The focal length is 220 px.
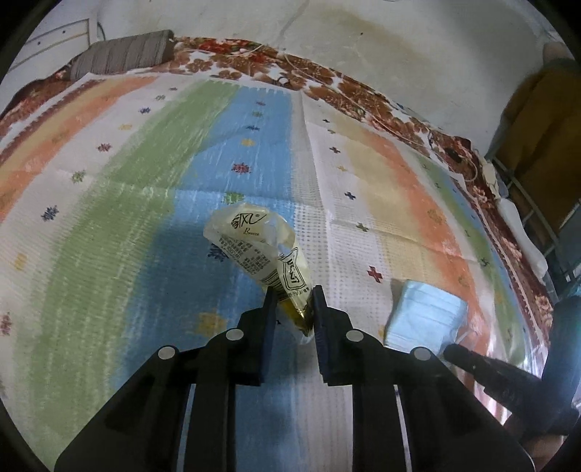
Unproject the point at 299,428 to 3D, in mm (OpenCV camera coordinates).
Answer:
(4, 121, 105)

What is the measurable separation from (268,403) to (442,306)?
0.590ft

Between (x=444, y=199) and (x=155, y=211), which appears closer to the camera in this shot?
(x=155, y=211)

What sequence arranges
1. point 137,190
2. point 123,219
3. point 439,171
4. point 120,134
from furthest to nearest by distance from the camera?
point 439,171, point 120,134, point 137,190, point 123,219

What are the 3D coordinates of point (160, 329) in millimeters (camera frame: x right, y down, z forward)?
(-86, 58, 117)

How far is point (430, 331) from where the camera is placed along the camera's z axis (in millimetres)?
174

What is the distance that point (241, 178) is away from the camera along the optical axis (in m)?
0.23

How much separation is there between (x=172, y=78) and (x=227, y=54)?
290mm

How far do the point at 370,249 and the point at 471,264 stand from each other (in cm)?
26.2

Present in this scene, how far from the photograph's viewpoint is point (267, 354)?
0.08 m

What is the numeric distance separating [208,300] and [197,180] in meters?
0.13

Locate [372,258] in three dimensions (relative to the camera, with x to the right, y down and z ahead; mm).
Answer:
(81, 19, 221)

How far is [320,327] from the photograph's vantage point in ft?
0.29

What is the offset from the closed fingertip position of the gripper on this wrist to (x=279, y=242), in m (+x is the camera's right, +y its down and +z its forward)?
(-0.007, -0.034, -0.016)

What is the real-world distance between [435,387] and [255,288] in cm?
13.4

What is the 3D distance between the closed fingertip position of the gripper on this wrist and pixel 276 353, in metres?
0.04

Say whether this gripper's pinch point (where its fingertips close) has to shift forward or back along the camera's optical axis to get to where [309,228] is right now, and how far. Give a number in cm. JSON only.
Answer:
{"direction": "forward", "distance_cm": 8.3}

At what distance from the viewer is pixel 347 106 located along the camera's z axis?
0.58m

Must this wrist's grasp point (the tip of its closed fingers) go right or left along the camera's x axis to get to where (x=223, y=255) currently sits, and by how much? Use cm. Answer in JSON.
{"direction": "left", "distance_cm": 5.5}

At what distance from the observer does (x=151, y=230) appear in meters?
0.16

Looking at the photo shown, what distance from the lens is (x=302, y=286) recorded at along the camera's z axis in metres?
0.12

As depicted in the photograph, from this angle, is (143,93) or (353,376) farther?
(143,93)

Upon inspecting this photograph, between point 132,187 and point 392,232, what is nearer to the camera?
point 132,187

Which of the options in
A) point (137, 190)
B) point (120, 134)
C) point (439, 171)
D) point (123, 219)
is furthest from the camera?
point (439, 171)

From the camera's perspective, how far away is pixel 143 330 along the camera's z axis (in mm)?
111

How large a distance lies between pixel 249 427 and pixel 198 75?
67.1 cm

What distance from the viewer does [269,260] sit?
109mm
